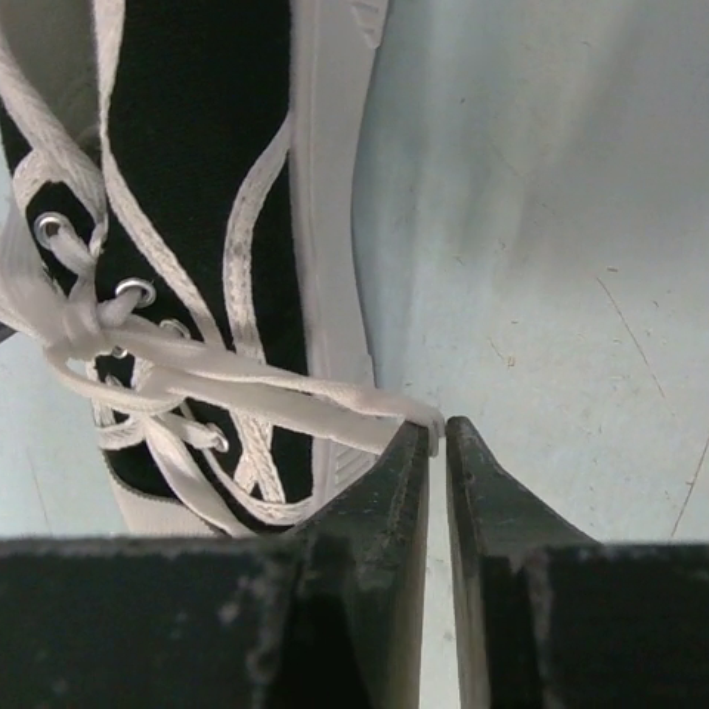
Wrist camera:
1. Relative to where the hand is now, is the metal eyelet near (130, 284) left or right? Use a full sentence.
In the photo, the metal eyelet near (130, 284) is found to the left of the gripper.
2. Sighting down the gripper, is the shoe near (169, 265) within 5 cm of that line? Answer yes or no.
no
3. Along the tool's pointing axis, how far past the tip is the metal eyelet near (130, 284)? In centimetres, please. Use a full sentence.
The remaining forward travel before the fingers are even with the metal eyelet near (130, 284) is 2.1 cm.
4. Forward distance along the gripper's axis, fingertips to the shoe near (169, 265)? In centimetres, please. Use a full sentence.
The remaining forward travel before the fingers are even with the shoe near (169, 265) is 2.1 cm.
